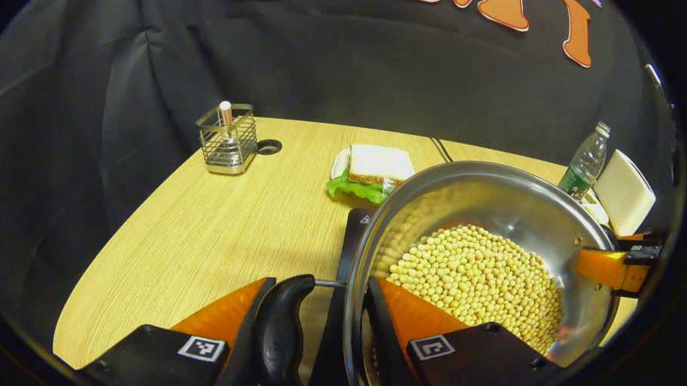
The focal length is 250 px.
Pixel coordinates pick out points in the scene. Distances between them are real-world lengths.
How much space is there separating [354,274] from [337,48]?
0.54 metres

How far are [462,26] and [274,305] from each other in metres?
0.63

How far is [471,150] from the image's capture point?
0.55 m

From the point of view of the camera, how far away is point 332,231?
1.004ft

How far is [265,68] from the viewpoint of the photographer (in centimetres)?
51.4

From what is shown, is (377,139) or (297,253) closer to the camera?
(297,253)

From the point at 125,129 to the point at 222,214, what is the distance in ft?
1.55

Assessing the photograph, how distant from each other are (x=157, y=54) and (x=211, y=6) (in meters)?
0.22

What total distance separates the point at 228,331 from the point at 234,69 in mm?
670

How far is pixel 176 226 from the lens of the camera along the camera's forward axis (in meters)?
0.27

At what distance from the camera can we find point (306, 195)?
35.6 centimetres

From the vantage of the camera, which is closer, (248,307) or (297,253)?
(248,307)

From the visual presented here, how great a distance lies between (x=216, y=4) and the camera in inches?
14.64

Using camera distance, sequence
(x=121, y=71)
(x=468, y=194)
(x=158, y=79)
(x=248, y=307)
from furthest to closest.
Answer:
(x=158, y=79) → (x=121, y=71) → (x=468, y=194) → (x=248, y=307)

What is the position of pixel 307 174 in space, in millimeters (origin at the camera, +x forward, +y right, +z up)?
(397, -60, 35)

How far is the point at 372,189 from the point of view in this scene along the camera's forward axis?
13.29 inches

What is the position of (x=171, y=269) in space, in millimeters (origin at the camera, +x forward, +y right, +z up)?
(214, -192, -106)

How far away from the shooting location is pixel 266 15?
1.332 feet

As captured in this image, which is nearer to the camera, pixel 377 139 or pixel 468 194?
pixel 468 194

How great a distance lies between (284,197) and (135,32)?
0.70 m

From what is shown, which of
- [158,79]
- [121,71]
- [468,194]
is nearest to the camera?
[468,194]

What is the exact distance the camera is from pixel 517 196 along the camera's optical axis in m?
0.20

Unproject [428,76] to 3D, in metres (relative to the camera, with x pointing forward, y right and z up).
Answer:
(0.478, 0.206, 0.298)
